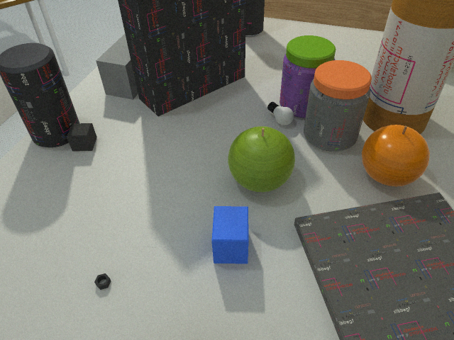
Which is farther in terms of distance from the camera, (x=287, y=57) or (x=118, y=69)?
(x=118, y=69)

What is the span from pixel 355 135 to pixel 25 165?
0.424 meters

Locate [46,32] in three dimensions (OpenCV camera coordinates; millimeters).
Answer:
(-1183, -900, 2588)

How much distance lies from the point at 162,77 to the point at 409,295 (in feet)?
1.295

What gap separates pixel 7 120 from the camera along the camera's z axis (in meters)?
1.942

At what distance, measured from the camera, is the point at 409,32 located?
438 mm

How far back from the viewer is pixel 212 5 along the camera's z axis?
0.525 m

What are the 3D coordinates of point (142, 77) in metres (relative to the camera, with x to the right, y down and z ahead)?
(-0.119, -0.130, 0.555)

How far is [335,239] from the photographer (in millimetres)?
407

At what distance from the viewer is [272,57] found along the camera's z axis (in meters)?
0.688

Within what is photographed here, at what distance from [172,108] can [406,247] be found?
36.3cm

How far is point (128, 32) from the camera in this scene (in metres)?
0.519

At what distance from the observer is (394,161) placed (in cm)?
42.9

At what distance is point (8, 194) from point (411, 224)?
46.3 cm

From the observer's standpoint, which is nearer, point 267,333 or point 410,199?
point 267,333

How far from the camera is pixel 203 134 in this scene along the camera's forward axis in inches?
21.49

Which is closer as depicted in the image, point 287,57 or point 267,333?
point 267,333
